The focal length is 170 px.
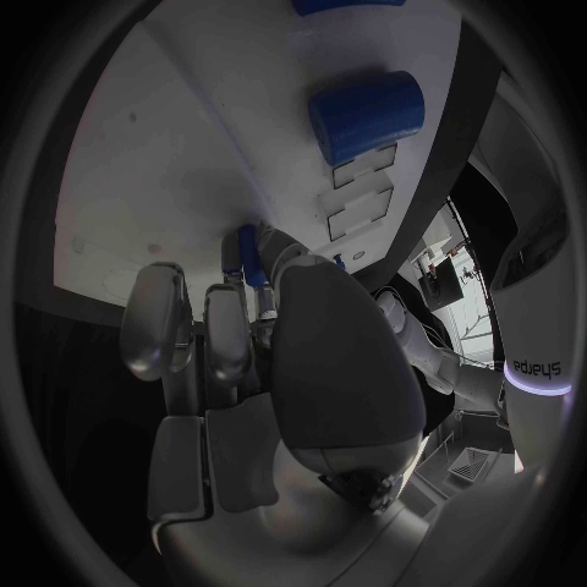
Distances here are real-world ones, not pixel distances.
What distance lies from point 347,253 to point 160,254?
0.768 ft

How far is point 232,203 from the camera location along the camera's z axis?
0.322 feet

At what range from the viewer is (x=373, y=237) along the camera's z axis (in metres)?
0.224

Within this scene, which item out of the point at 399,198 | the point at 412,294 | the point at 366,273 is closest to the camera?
the point at 399,198

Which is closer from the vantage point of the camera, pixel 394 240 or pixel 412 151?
pixel 412 151

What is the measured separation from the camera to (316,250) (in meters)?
0.212

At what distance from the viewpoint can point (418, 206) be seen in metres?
0.189

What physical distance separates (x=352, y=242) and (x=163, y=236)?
21.4 centimetres

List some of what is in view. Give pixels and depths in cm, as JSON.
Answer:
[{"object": "small blue peg", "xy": [248, 256], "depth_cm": 11.7}, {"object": "board", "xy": [184, 136], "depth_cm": 5.3}]

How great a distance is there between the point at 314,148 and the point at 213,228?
3.29 inches

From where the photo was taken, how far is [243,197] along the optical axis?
0.323ft

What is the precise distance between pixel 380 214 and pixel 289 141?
0.373 ft

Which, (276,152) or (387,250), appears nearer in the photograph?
(276,152)

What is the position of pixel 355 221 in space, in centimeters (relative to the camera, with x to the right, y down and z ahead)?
(6.5, -5.7, 15.0)

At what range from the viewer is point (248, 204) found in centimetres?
10.5

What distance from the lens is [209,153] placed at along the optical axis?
6.6 centimetres

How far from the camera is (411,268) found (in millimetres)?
1373

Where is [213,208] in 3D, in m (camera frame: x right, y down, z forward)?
(-0.049, -0.044, 0.094)
